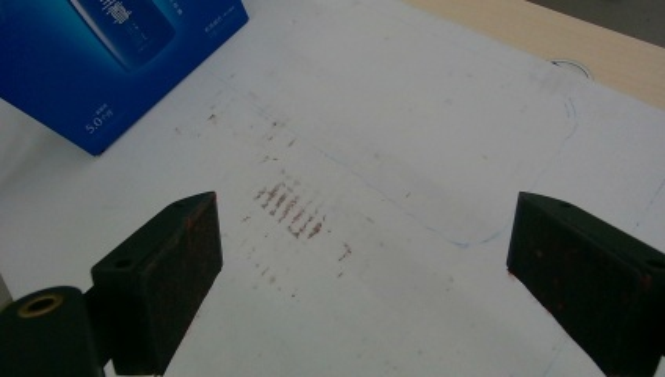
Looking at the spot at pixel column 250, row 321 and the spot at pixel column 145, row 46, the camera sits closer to the spot at pixel column 250, row 321.
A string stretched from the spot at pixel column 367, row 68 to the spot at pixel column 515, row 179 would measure 17 cm.
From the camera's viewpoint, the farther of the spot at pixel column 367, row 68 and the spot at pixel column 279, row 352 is the spot at pixel column 367, row 68.
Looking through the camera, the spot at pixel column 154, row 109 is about 36 cm away.
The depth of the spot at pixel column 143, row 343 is 6 cm.
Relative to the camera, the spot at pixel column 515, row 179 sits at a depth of 26 cm.
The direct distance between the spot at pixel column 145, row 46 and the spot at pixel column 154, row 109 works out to 6 cm.
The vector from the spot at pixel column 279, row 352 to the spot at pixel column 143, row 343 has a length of 19 cm.
